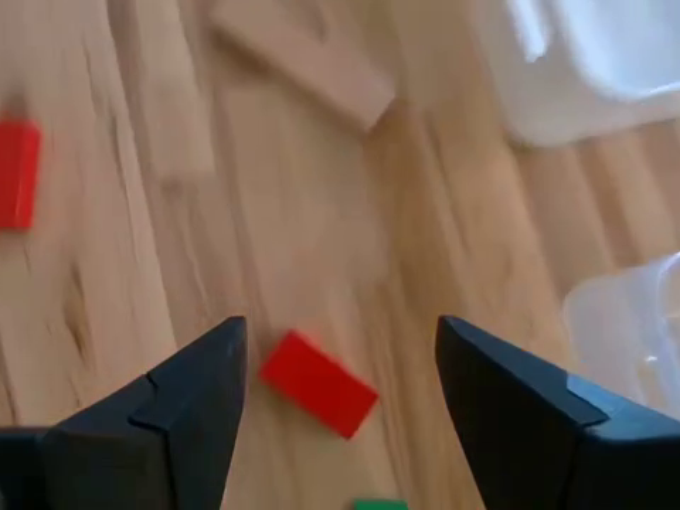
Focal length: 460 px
For the red block at (302, 373), the width is 0.029m.
The estimate for the length of the red block at (302, 373) is 0.059m.
The estimated depth of the red block at (302, 373) from the camera is 0.246m.
